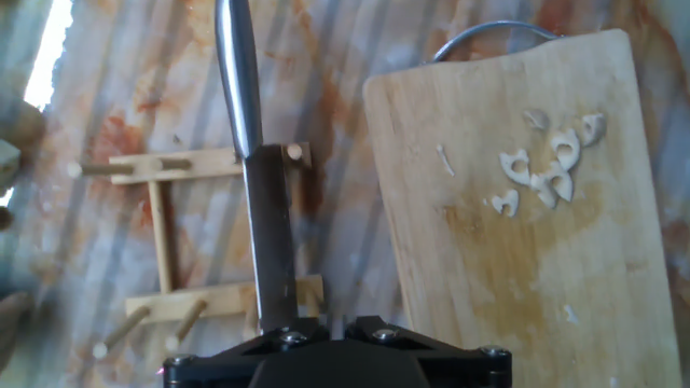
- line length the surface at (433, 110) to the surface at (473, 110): 3 centimeters
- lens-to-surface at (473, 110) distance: 41 centimeters
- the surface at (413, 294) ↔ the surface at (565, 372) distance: 15 centimeters
